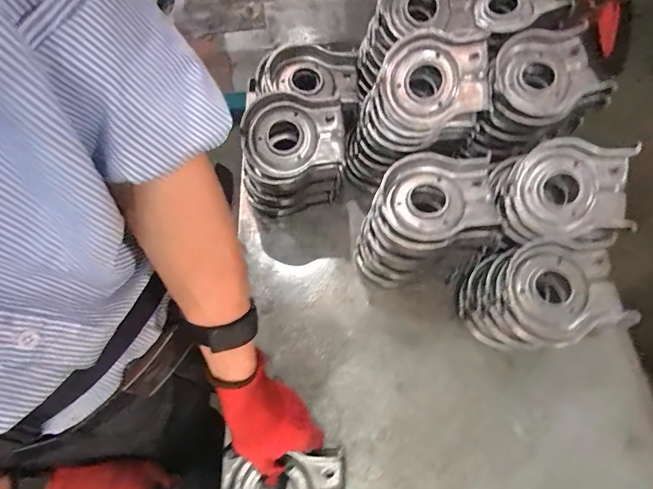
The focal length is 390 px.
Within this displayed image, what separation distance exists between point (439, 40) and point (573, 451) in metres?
0.486

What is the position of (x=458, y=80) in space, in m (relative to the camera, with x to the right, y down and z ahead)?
(0.157, -0.196, 0.466)

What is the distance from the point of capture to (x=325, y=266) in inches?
21.25

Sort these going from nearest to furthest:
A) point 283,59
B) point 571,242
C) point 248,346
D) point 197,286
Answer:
point 197,286
point 248,346
point 571,242
point 283,59

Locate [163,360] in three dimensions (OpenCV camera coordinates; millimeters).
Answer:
(-150, 106, 358)

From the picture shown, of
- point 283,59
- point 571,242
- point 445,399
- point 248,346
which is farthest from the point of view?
point 283,59

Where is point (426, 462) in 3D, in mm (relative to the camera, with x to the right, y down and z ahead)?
(111, 242, 434)

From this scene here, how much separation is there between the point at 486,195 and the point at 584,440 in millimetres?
299

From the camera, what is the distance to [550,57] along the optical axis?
48.5 cm

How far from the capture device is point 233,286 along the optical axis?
308 mm

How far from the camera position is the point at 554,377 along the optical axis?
1.561 feet

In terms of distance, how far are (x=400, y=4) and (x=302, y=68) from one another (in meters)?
0.147

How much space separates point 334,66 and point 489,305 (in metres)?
0.371

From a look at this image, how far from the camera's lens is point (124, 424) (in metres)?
0.365

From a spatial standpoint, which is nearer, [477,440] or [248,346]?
[248,346]

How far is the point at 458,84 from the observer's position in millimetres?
470

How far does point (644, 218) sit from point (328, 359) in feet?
5.461

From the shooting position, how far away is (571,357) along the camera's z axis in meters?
0.484

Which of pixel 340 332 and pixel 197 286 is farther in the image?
pixel 340 332

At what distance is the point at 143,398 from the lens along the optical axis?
0.382m

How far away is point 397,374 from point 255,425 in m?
0.193

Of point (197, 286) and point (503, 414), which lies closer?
point (197, 286)

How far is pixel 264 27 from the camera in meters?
1.666
